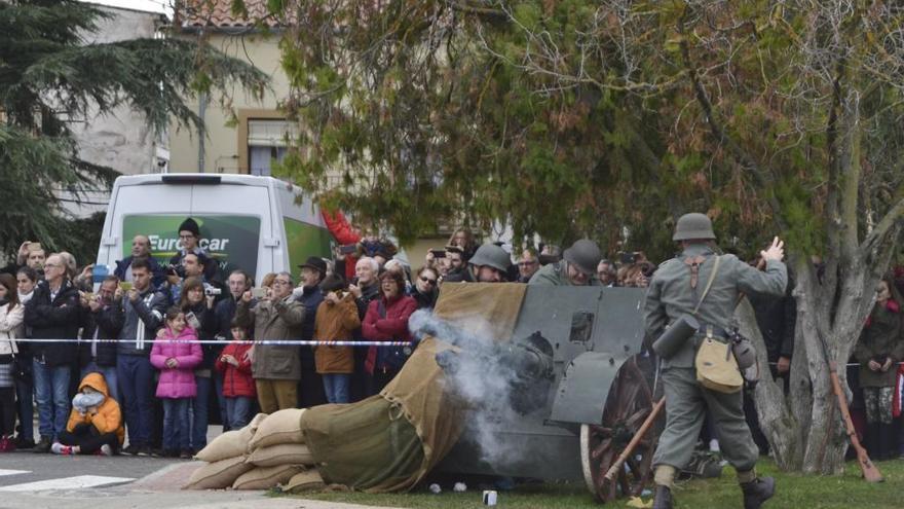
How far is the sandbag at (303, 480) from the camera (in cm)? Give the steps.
Endpoints: (281, 490), (326, 484)
Real size ~ 32.4 cm
Size in the image = sqrt((326 - 281)**2 + (490 - 484)**2) = 45 px
Focal length ~ 1640 px
Distance = focal length * real size / size in the image = 1640 * 32.4 / 45 = 1180.8 cm
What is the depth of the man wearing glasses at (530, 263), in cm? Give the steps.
Endpoints: (524, 249), (527, 282)
Real size ~ 29.7 cm
Size in the image = sqrt((527 - 524)**2 + (282 - 249)**2) = 33 px
Distance = focal length * real size / size in the image = 1640 * 29.7 / 33 = 1476.0 cm
